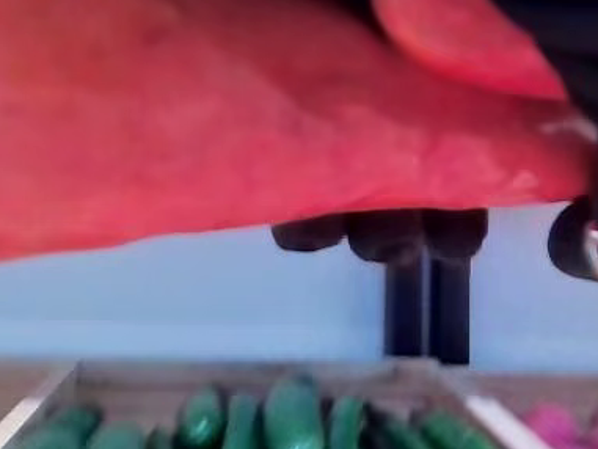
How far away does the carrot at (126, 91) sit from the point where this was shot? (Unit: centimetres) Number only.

6.7

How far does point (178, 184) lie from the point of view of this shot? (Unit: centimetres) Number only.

8.3

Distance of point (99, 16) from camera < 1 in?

no

